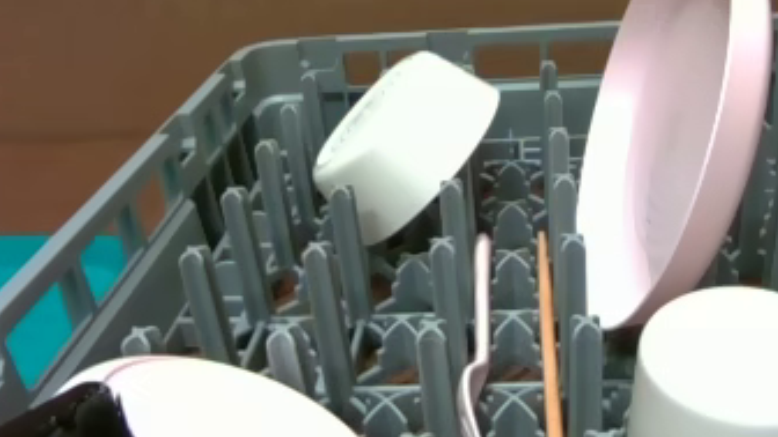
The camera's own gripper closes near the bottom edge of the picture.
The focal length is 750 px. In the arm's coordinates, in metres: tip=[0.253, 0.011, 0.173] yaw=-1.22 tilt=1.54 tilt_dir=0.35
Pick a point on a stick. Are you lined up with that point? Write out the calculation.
Stick: pixel (552, 408)
Spot straight below the gripper: below the image
Gap right in the image ≈ 0.018 m
Gap up in the image ≈ 0.160 m
Image right, in the arm's axes = (cos(yaw), sin(yaw)) = (cos(-1.22), sin(-1.22)) = (0.344, -0.939)
Image up, in the arm's axes = (-sin(yaw), cos(yaw)) = (0.939, 0.344)
Move = gap right × image right + gap up × image up = 0.018 × (0.344, -0.939) + 0.160 × (0.939, 0.344) = (0.156, 0.038) m
Target = tip + move = (0.253, 0.011) + (0.156, 0.038) = (0.409, 0.049) m
Length of the move = √(0.156² + 0.038²) = 0.161 m
Lined up (within 0.02 m)? 0.161 ≥ 0.02, so no
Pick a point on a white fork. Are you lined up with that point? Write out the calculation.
White fork: pixel (482, 343)
Spot straight below the gripper: below the image
Gap right in the image ≈ -0.010 m
Gap up in the image ≈ 0.196 m
Image right, in the arm's axes = (cos(yaw), sin(yaw)) = (cos(-1.22), sin(-1.22)) = (0.344, -0.939)
Image up, in the arm's axes = (-sin(yaw), cos(yaw)) = (0.939, 0.344)
Move = gap right × image right + gap up × image up = -0.010 × (0.344, -0.939) + 0.196 × (0.939, 0.344) = (0.181, 0.077) m
Target = tip + move = (0.253, 0.011) + (0.181, 0.077) = (0.434, 0.088) m
Length of the move = √(0.181² + 0.077²) = 0.197 m
Lined up (within 0.02 m)? 0.197 ≥ 0.02, so no
